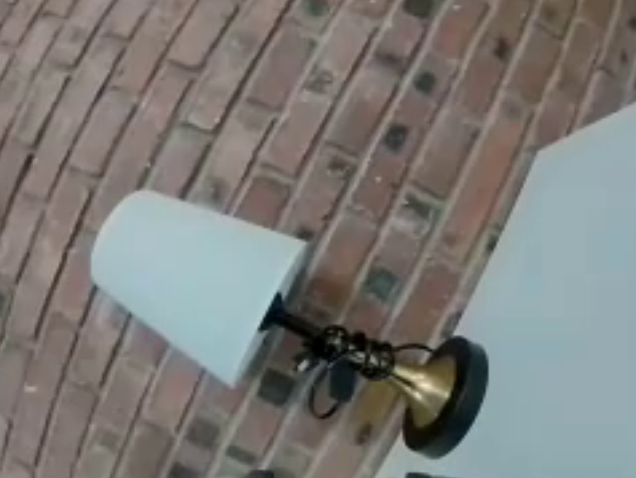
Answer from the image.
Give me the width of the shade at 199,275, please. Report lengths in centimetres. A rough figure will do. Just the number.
12
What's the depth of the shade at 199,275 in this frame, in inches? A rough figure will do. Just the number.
13
